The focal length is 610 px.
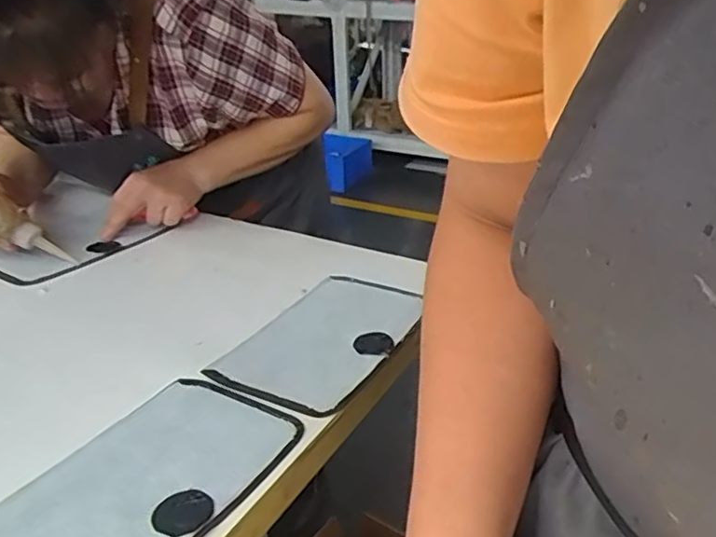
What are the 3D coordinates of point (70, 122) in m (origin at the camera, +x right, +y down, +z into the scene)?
(-0.360, -0.182, 0.836)

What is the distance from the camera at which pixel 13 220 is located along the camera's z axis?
726mm

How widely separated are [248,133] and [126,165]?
0.159 metres

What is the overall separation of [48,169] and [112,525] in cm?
69.1

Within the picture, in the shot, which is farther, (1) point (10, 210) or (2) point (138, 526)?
(1) point (10, 210)

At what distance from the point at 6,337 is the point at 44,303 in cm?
7.1

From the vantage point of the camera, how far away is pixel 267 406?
508 millimetres

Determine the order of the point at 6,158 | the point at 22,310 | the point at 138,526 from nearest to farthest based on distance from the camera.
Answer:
the point at 138,526 < the point at 22,310 < the point at 6,158

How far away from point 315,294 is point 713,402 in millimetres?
572

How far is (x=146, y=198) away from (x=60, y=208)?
0.177 metres

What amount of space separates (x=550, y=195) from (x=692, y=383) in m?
0.058

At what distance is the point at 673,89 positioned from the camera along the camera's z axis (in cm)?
12.4

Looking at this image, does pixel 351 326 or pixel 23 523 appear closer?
pixel 23 523

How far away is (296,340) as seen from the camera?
23.88 inches

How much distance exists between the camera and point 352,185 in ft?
9.638

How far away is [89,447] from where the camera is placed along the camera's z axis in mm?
479

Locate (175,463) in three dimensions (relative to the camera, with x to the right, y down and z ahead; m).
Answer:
(-0.131, 0.143, 0.456)

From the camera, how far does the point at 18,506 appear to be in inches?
16.95

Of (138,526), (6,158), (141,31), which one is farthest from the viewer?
(6,158)

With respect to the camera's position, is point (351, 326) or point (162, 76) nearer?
point (351, 326)

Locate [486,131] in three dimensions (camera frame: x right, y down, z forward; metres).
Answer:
(0.046, -0.049, 0.220)

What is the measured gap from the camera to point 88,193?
38.09 inches

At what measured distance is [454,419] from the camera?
27.1 centimetres
